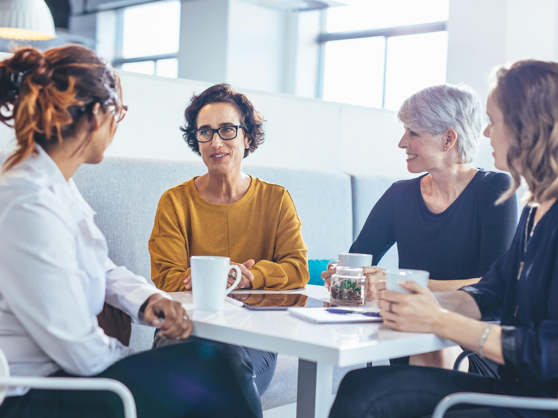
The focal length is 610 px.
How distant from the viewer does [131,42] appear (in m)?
7.75

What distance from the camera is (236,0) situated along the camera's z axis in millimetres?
6553

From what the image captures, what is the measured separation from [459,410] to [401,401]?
0.13 m

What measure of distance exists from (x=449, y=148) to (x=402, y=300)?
894mm

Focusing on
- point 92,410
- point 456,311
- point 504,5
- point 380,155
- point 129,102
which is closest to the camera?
point 92,410

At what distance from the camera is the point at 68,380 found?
0.96 metres

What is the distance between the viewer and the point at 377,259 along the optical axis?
7.03ft

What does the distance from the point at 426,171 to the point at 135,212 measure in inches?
40.5

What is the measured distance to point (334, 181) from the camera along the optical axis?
2.87 m

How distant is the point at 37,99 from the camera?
1135 millimetres

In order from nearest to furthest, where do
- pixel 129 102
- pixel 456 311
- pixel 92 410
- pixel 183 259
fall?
pixel 92 410 → pixel 456 311 → pixel 183 259 → pixel 129 102

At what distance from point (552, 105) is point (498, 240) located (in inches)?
26.7

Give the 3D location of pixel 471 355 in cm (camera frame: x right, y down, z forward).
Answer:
(54, 41, 171)

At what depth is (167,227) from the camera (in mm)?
1832

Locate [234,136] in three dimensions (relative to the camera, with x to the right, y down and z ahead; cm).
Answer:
(-15, -24, 202)

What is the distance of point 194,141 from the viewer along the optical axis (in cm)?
218

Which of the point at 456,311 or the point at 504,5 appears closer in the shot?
the point at 456,311

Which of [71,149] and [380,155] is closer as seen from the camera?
[71,149]

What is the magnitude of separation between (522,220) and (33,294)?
1.02 metres

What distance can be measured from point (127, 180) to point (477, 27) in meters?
3.07

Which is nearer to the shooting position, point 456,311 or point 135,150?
point 456,311

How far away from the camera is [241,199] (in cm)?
199

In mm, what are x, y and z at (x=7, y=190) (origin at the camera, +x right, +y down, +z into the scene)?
(-471, -32, 1052)
